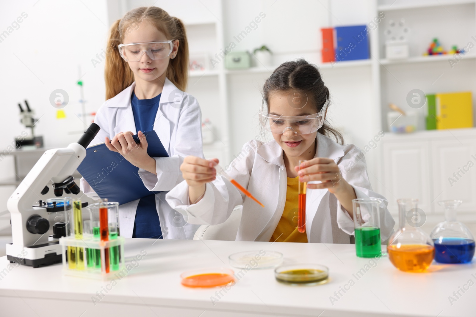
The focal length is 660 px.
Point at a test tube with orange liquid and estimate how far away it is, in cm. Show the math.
Location: (104, 231)
Endpoints: (103, 199), (106, 271)
Size in pixels = sqrt((106 - 103)^2 + (271 - 199)^2) = 72 px
True size: about 15.2 cm
Distance from the camera = focal length * true size / size in pixels = 660 * 15.2 / 72 = 139.3 cm
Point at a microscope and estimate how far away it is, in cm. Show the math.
Location: (43, 211)
Endpoints: (20, 263), (92, 123)
Size in pixels = sqrt((92 - 20)^2 + (263 - 123)^2) = 157 px
True size: about 35.5 cm
Distance from the camera = focal length * true size / size in pixels = 660 * 35.5 / 157 = 149.2 cm
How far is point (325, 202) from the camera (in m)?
1.734
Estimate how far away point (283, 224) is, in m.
1.759
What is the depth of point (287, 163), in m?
1.853
